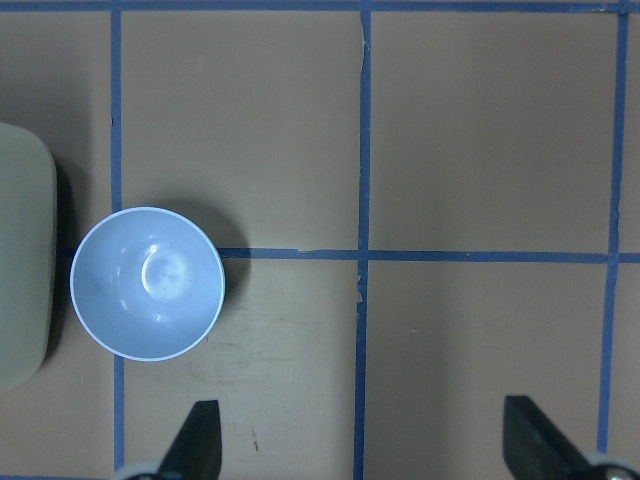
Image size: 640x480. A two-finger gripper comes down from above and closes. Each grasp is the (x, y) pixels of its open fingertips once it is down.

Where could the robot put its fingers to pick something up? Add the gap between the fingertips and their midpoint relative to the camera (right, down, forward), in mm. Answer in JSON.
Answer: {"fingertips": [[124, 201], [147, 257]], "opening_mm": 56, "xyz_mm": [-173, -12, 429]}

